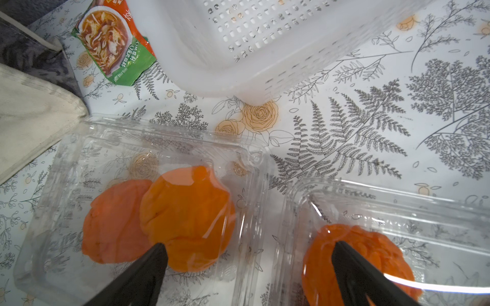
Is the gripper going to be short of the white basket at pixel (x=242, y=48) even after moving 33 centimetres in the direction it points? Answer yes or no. no
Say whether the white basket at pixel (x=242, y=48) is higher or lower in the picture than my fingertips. higher
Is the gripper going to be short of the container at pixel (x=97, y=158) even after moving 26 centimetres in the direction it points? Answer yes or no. no
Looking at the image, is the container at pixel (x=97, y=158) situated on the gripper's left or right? left
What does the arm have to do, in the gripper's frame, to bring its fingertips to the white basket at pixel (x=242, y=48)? left: 0.6 centimetres, up: 9.8 centimetres, forward: 16.8 centimetres
